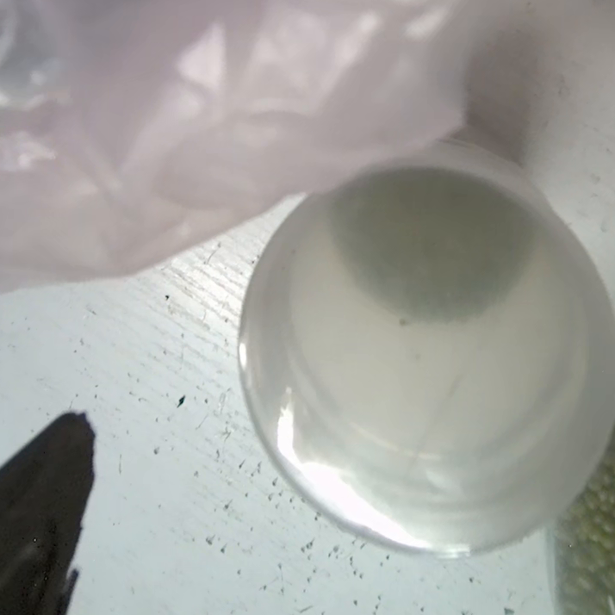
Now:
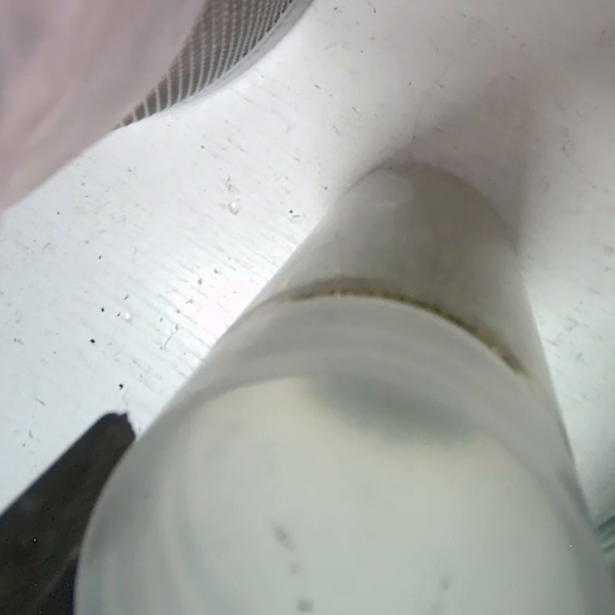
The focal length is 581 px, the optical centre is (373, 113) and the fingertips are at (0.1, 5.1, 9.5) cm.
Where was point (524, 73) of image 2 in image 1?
[528, 28]
